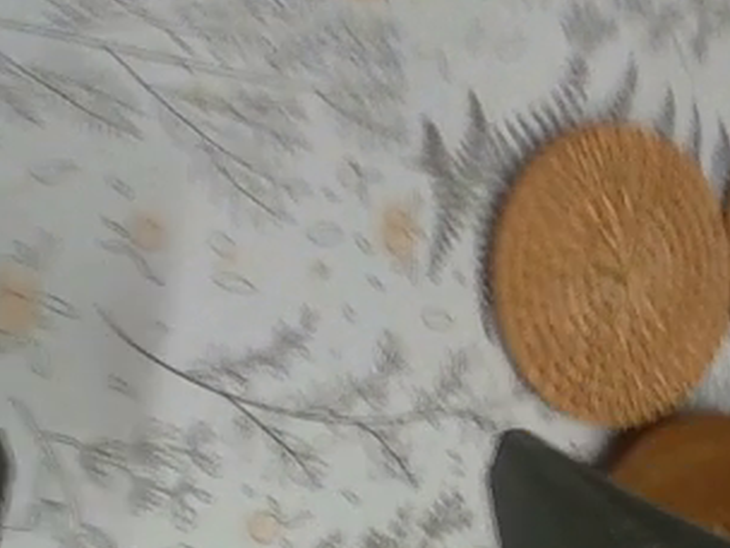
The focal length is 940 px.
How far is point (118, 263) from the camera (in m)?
0.253
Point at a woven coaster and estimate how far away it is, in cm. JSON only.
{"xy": [611, 265], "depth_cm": 30.5}
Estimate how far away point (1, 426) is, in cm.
24.2
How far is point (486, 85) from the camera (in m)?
0.294
